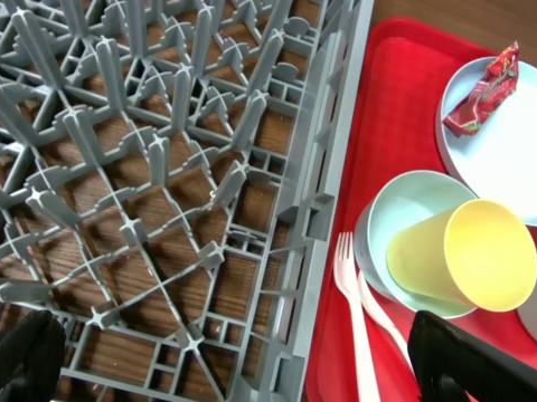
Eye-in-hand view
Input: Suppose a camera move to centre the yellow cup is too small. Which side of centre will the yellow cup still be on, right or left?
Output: right
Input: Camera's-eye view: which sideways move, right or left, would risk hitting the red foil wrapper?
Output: right
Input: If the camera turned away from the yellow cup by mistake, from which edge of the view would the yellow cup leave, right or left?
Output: right
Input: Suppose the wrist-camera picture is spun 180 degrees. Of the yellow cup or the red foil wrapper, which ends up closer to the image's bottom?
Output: the red foil wrapper
